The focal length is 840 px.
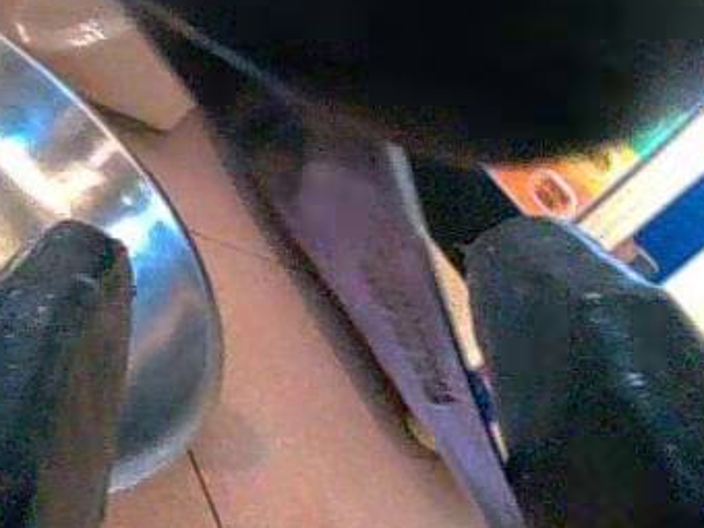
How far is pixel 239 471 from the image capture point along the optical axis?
0.242m

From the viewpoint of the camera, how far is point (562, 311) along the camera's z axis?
0.080 m

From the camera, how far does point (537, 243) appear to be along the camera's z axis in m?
0.092

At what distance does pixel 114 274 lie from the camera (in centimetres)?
8.8

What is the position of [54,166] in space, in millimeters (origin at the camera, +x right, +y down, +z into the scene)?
(-87, -28, 235)

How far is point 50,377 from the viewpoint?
65 millimetres

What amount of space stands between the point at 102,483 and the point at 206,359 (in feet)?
0.409

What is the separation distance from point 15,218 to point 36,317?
172mm

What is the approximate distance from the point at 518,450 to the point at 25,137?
0.192 metres

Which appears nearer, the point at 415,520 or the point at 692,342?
the point at 692,342

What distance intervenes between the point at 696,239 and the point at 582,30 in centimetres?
24.1

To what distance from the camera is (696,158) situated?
0.276 metres

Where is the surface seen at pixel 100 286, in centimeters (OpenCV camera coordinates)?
(-2.5, 0.2, 8.2)

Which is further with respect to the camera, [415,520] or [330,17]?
[415,520]

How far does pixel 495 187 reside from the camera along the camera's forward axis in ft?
1.009

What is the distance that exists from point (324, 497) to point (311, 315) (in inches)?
3.84

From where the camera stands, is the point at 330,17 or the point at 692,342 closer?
the point at 330,17

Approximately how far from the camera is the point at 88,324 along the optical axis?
0.075 meters

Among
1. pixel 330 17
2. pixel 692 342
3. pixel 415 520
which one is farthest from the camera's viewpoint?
pixel 415 520

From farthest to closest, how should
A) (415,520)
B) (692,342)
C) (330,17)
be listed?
(415,520)
(692,342)
(330,17)

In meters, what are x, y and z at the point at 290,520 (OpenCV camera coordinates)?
(-0.018, 0.073, 0.244)

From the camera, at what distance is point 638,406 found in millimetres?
68

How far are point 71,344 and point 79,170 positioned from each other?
178 millimetres
